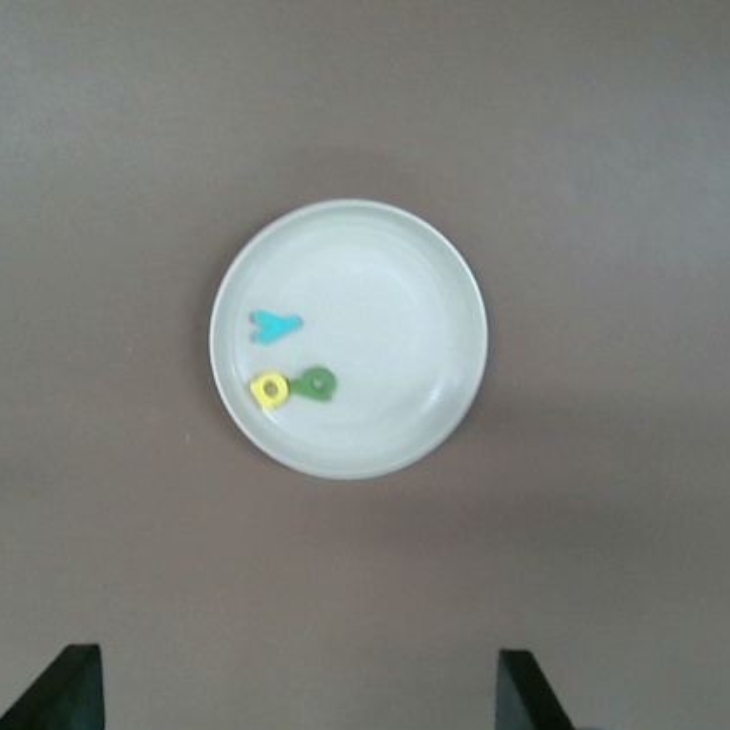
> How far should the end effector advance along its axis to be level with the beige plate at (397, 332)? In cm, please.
34.7
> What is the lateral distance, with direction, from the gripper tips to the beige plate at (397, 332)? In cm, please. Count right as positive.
4.9
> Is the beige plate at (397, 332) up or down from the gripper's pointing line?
up
